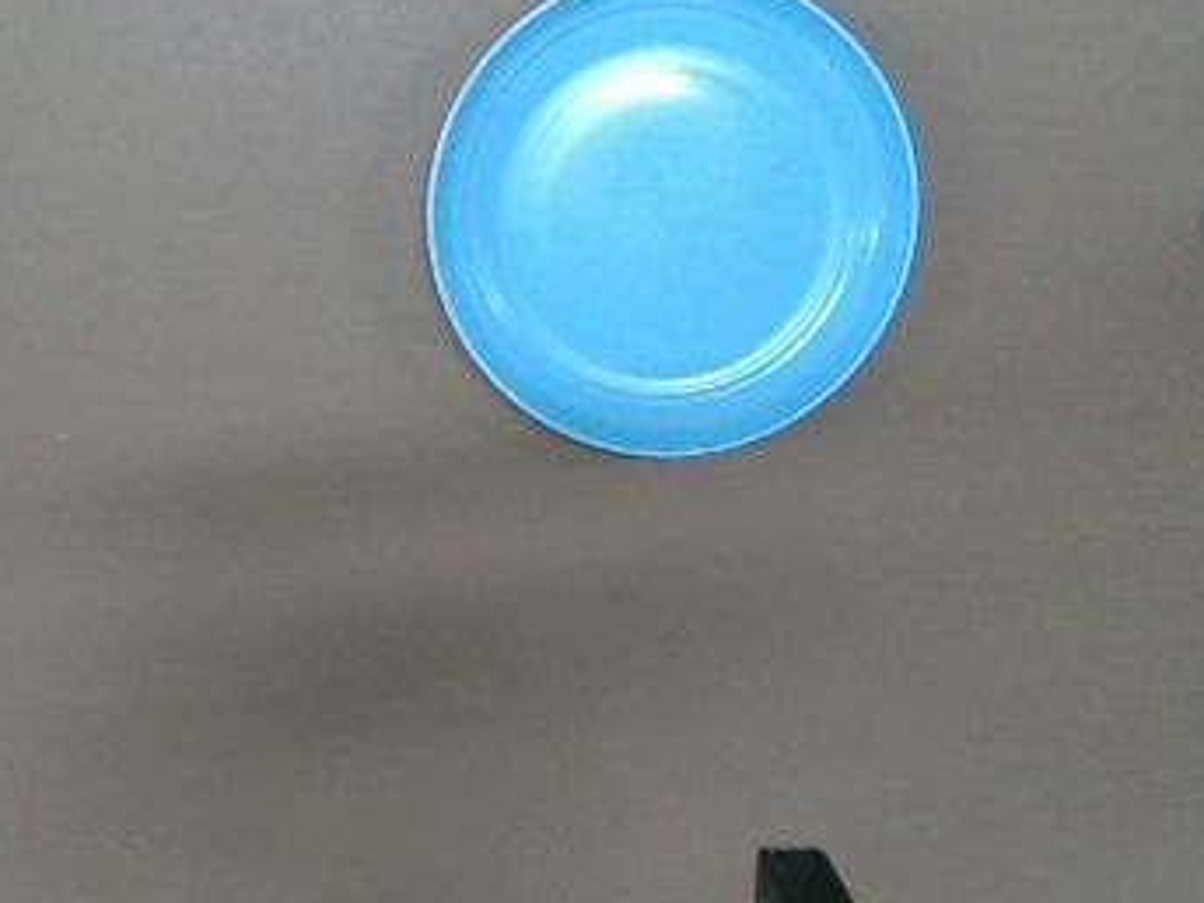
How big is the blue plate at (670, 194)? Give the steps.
Actual span: about 19.7 cm
Opposite edges: (497, 385), (849, 34)
Span in pixels = sqrt((849 - 497)^2 + (385 - 34)^2) = 497 px
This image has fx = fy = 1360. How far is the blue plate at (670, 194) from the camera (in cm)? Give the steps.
Depth = focal length * actual span / span in pixels = 1360 * 19.7 / 497 = 53.9 cm
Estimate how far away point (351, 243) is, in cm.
56.8
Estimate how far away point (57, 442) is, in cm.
58.1
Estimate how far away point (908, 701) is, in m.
0.601
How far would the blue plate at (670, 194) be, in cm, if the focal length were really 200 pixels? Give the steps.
Depth = focal length * actual span / span in pixels = 200 * 19.7 / 497 = 7.9 cm
